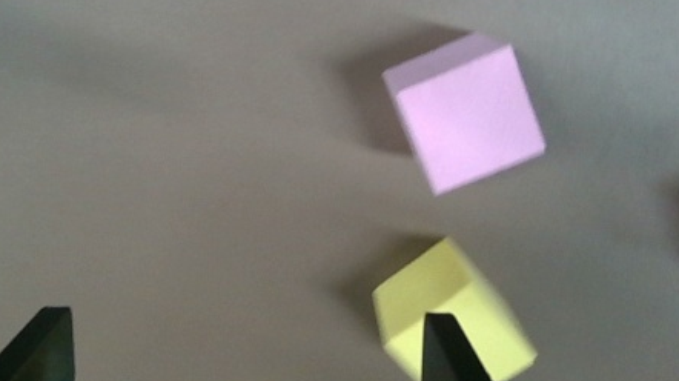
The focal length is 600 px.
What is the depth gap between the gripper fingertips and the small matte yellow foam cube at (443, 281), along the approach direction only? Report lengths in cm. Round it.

18

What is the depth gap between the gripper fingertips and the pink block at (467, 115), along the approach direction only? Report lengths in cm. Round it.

14

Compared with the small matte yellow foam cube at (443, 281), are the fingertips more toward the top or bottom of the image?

bottom

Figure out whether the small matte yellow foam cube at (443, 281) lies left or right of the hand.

right

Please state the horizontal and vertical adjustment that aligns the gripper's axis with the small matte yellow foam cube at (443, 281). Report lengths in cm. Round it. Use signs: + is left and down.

(-10, 5)

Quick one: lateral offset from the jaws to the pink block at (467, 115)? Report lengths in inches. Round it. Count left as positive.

-4

